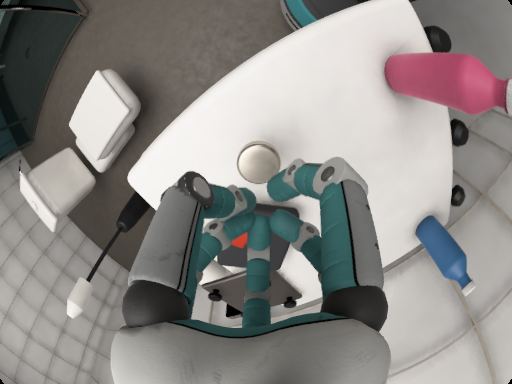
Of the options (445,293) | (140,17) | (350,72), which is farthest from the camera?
(140,17)

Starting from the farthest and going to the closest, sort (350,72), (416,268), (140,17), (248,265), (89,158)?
1. (89,158)
2. (140,17)
3. (416,268)
4. (350,72)
5. (248,265)

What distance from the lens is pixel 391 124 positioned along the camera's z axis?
0.234 meters

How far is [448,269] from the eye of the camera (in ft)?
0.744

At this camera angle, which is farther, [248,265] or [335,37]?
[335,37]

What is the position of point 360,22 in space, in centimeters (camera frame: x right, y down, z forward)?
(14.2, -23.0, 15.7)

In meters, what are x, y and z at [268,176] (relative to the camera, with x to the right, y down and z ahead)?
(0.014, -0.017, 0.208)

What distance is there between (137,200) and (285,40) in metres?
1.363

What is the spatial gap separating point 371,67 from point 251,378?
1.026 feet

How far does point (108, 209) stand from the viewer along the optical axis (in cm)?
145.6

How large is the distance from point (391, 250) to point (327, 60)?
459 millimetres

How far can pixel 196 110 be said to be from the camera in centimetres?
23.3

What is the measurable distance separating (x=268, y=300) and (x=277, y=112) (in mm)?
215

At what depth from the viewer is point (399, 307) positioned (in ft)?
1.180

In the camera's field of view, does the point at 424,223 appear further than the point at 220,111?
Yes

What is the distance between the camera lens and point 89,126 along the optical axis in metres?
0.734

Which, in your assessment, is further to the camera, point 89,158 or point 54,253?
point 54,253

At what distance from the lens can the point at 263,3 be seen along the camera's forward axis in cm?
70.1

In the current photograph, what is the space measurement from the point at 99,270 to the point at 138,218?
1.419 m

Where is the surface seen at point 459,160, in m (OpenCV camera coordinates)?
(0.866, -0.134, 0.470)

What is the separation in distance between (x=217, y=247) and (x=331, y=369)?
106 millimetres

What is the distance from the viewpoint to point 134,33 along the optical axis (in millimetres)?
734

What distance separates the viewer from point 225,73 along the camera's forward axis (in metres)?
0.938
